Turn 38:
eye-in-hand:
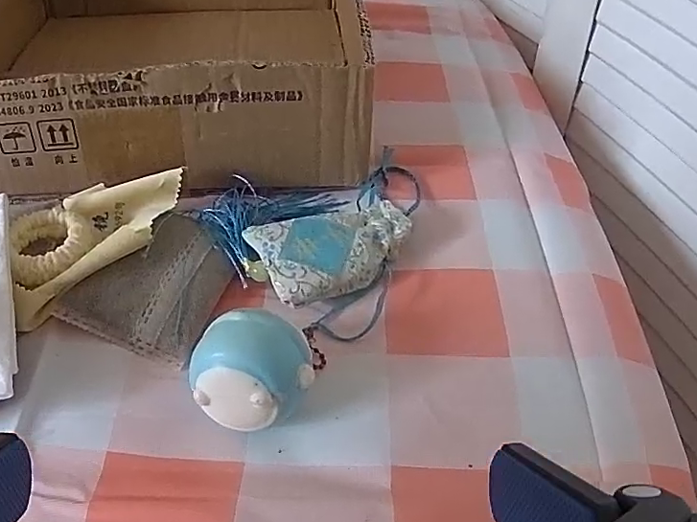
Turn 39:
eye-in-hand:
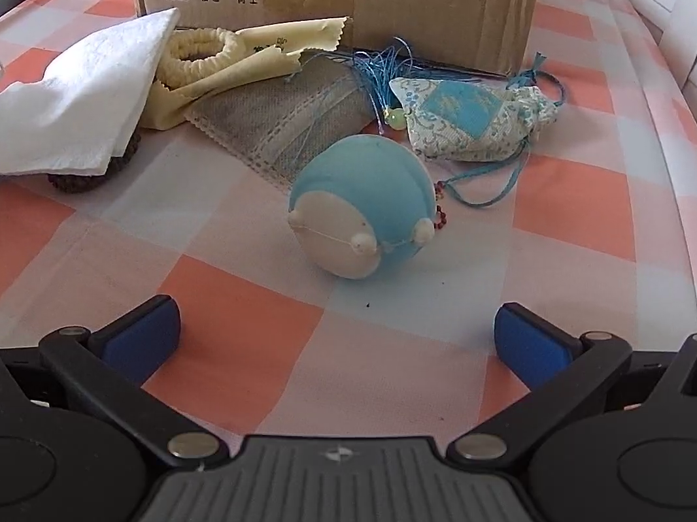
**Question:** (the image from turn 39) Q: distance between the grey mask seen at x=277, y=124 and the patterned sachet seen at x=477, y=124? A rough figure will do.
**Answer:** Taking depth into account, the grey mask seen at x=277, y=124 and the patterned sachet seen at x=477, y=124 are 86 mm apart.

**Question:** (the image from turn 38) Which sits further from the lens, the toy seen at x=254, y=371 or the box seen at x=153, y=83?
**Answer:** Between the box seen at x=153, y=83 and the toy seen at x=254, y=371, the object deeper in the scene is the box.

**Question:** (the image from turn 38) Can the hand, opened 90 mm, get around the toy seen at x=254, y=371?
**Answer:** Yes

